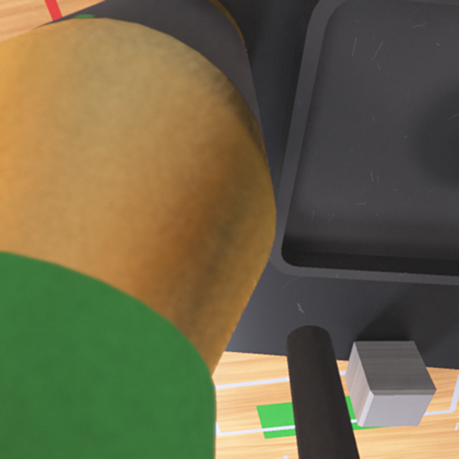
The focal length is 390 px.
To line the gripper up with the cube located at (388,384), it needs to move 65mm to the right.
Distance from the claw tips to the bottle located at (131,212) is estimated at 94mm.
Measured at the fingertips, my distance to point (226,373) is 98mm.
Taken left-right from the claw, point (425,195) is located 65mm to the right.
The gap from the gripper tips to point (438,106) is around 93mm.
